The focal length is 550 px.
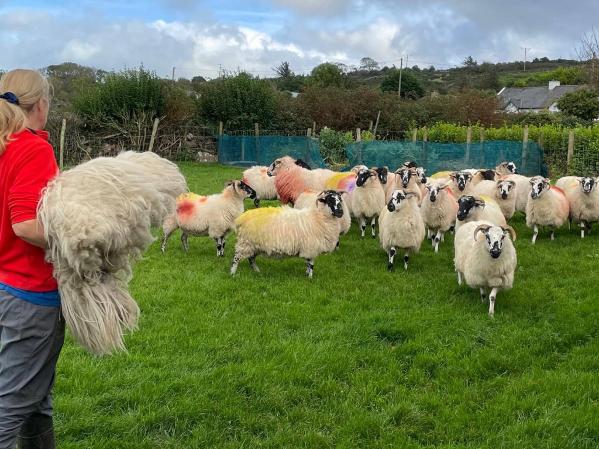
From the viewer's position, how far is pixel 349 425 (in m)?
3.80

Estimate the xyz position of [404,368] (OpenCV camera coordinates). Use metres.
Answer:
(0.93, 1.27, 4.83)

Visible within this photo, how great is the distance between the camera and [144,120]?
24869mm

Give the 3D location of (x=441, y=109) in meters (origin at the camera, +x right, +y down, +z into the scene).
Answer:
(9.71, -7.83, 37.27)

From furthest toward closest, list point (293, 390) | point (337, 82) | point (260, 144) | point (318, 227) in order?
point (337, 82)
point (260, 144)
point (318, 227)
point (293, 390)

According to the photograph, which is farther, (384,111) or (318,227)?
(384,111)

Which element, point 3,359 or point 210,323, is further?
point 210,323

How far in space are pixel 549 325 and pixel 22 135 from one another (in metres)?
5.36

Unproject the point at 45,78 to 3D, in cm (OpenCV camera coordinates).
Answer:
(-122, -70, 261)

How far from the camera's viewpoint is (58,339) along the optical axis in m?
2.56

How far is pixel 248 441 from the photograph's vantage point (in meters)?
3.62

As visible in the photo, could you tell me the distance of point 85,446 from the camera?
3.43 m

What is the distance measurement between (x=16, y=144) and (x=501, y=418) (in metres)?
3.54

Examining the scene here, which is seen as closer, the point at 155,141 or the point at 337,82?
the point at 155,141

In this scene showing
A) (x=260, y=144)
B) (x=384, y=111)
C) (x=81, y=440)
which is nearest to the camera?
(x=81, y=440)

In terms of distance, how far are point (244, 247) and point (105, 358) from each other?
333cm

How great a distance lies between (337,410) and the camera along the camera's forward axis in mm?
4037

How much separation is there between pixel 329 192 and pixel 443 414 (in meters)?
4.50

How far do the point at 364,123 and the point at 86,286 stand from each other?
32.4m

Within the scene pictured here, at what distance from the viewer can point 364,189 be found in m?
10.6

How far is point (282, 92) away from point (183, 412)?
41.4m

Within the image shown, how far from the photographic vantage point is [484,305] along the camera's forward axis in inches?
257

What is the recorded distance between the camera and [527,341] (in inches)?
213
